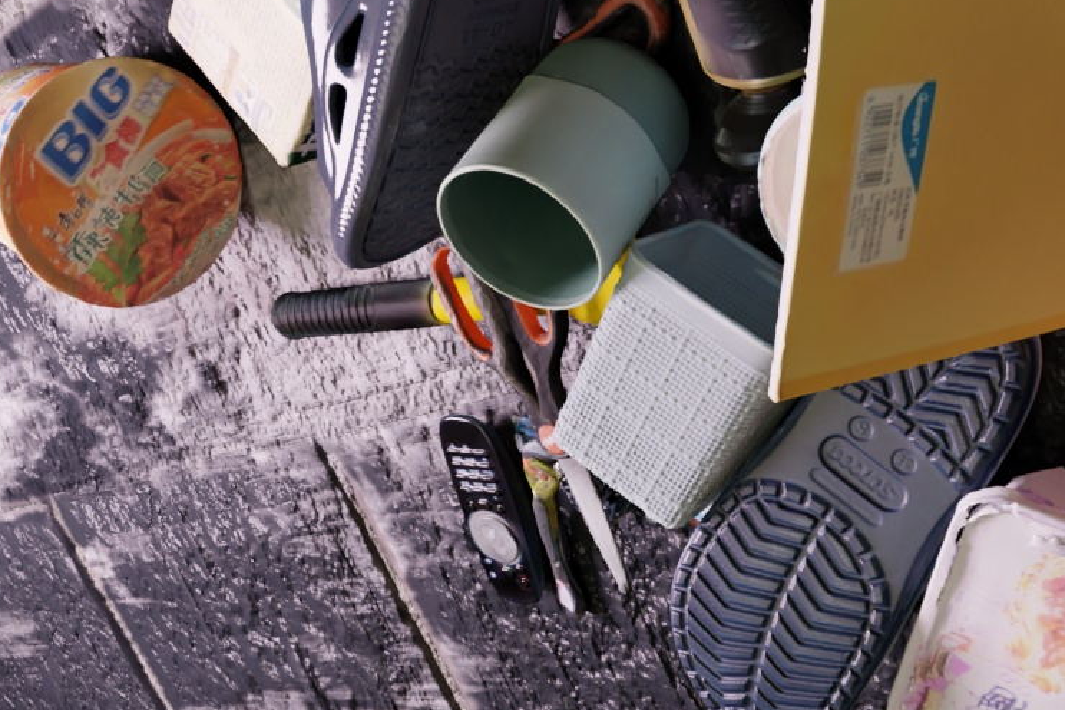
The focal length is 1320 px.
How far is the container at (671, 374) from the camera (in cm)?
61.9
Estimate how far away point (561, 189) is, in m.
0.568
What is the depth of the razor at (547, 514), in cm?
80.2
